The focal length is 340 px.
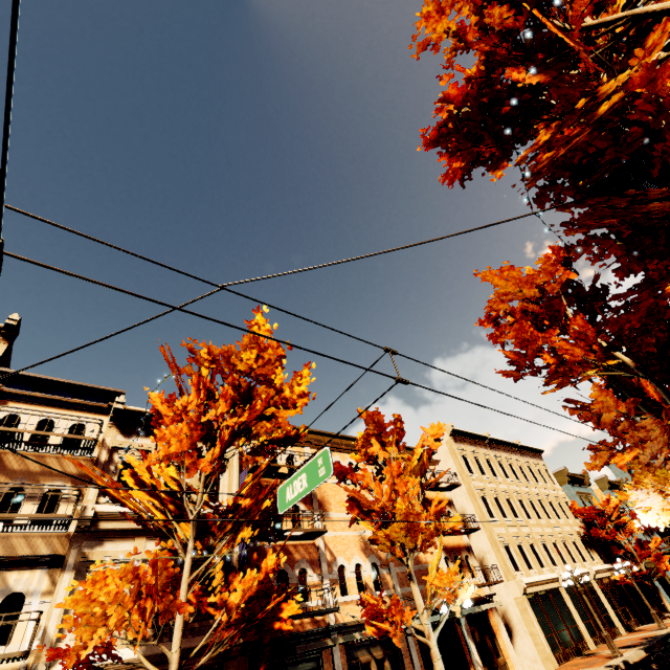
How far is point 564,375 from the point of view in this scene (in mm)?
9469

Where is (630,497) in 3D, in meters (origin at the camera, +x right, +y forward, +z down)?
(6.81, 7.71, 3.75)

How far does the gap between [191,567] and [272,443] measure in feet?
12.7

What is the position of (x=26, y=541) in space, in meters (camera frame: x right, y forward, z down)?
(-9.25, 10.05, 6.20)

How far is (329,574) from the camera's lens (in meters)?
14.5

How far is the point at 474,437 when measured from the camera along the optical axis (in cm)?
2736

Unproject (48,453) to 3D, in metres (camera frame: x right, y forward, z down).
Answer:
(-10.04, 11.74, 4.16)

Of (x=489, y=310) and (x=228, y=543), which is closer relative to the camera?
(x=228, y=543)

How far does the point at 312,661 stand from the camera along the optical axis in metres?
12.3

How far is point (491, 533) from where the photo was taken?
21.2 metres

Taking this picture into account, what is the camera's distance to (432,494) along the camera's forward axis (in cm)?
2195

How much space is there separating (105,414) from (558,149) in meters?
16.5

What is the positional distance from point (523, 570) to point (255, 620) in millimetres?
20656

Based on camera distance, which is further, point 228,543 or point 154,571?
point 228,543

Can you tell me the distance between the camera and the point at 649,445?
271 inches

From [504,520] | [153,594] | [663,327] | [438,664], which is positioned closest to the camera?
[153,594]

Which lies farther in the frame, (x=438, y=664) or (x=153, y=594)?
(x=438, y=664)

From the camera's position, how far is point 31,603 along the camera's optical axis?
9.31 meters

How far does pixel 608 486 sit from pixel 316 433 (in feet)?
123

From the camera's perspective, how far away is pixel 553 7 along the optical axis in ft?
15.0

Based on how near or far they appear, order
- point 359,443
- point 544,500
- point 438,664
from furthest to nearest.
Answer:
point 544,500
point 359,443
point 438,664

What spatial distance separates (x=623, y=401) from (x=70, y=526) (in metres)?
21.1

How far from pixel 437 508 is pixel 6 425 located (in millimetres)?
15535
